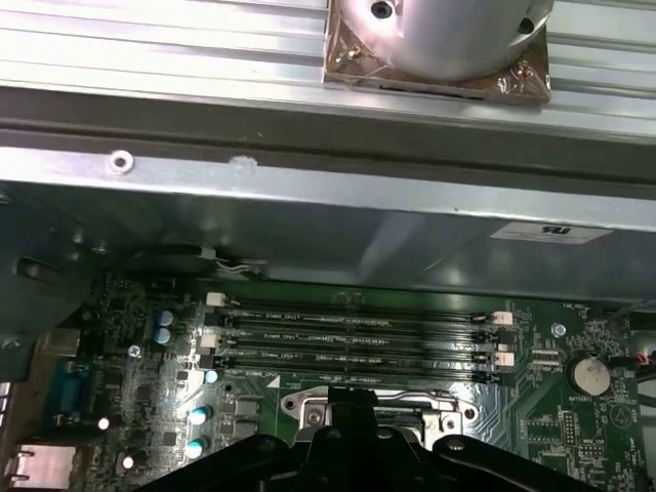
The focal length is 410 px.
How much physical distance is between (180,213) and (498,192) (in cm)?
10.0

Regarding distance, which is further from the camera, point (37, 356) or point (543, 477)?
point (37, 356)

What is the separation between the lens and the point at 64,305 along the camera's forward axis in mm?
160

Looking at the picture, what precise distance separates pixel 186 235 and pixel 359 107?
0.167 meters

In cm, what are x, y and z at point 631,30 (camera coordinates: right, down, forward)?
(23.7, -17.2, 31.1)

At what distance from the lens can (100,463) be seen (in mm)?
199

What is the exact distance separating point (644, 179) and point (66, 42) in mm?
334

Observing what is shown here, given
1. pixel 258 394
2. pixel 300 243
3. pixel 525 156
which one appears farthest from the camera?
pixel 258 394

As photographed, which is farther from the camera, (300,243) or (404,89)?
(404,89)

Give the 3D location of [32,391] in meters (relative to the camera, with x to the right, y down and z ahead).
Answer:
(-0.133, 0.063, 0.182)

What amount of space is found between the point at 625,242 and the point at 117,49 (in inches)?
12.34

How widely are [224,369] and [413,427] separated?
0.331 feet

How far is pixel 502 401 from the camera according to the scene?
21.8 cm

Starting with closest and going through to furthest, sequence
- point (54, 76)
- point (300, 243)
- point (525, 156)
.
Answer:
point (525, 156)
point (300, 243)
point (54, 76)

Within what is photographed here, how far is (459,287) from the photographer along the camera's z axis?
21.3 centimetres

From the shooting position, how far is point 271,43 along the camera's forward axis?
287 mm

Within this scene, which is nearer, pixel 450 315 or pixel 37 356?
pixel 37 356

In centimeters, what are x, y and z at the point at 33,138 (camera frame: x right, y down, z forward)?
(-5.6, -2.2, 7.7)

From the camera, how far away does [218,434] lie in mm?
206

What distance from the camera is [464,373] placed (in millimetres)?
218

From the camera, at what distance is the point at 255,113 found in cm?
8.0

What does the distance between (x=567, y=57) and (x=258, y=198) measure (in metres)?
0.325

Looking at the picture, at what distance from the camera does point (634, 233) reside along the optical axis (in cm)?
8.5
